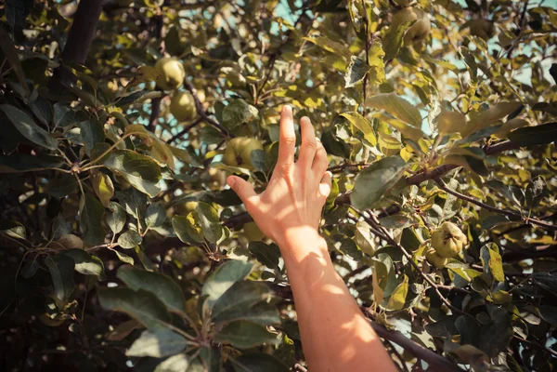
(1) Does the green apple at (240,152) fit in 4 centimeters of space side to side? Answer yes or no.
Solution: no
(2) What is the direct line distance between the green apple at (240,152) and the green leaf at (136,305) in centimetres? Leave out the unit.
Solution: 41.0
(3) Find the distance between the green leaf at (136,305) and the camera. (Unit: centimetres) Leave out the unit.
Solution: 59.7
